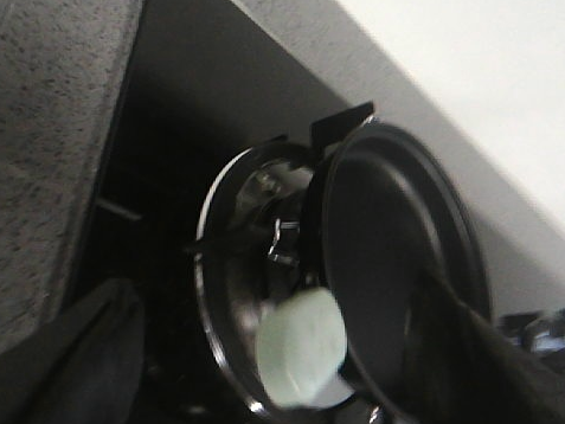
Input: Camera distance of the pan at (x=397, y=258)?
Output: 350mm
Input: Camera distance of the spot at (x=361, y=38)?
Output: 536mm
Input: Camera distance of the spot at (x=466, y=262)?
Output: 375mm
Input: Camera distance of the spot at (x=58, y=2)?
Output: 294mm
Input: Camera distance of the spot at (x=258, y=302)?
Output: 318mm
